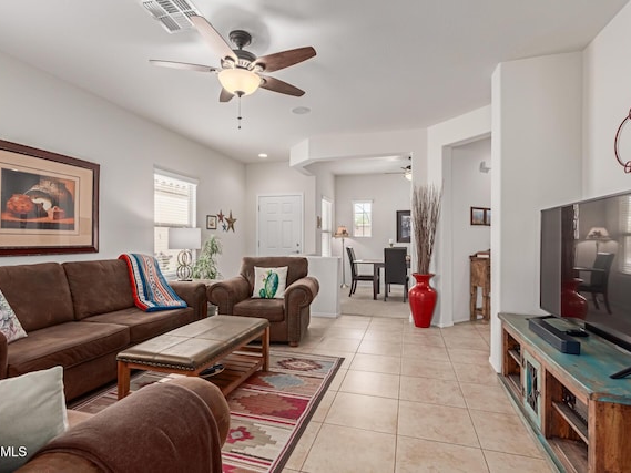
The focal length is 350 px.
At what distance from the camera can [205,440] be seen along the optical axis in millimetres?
927

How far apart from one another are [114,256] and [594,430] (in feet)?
13.5

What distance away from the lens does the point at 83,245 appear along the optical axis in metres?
3.39

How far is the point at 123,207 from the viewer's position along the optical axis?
390cm

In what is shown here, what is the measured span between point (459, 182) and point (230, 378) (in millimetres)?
3888

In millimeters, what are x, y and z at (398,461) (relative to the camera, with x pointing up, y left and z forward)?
(-1165, -428, 1816)

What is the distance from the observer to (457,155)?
15.8 feet

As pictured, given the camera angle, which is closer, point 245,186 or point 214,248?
point 214,248

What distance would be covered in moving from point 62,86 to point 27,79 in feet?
1.05

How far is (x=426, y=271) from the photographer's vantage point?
456cm

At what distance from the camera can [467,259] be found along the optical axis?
16.2 ft

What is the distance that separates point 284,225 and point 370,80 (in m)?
3.72

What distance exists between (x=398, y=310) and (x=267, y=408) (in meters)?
3.60

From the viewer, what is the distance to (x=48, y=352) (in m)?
2.08

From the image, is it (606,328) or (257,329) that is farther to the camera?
(257,329)

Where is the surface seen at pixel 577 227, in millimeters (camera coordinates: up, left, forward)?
(50, -1484, 2033)

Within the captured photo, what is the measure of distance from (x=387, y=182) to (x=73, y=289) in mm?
6532

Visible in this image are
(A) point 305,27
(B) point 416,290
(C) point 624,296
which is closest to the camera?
(C) point 624,296

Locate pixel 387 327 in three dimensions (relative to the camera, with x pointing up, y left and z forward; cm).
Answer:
(-117, -92, 453)

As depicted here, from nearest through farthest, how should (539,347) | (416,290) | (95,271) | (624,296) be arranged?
(624,296) < (539,347) < (95,271) < (416,290)

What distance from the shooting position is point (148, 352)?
2.13 metres

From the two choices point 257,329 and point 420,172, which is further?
point 420,172

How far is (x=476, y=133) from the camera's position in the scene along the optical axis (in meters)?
4.06
